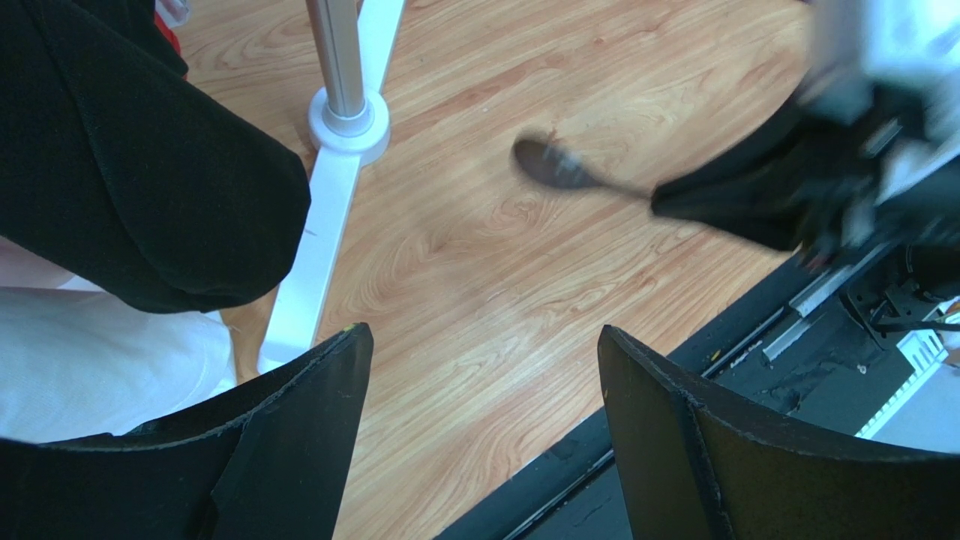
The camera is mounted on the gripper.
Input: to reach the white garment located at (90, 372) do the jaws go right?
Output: no
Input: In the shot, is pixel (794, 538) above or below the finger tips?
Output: below
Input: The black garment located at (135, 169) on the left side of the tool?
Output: yes
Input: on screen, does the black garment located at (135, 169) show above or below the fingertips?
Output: above
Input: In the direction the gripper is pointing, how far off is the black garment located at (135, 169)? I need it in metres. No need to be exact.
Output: 0.01m
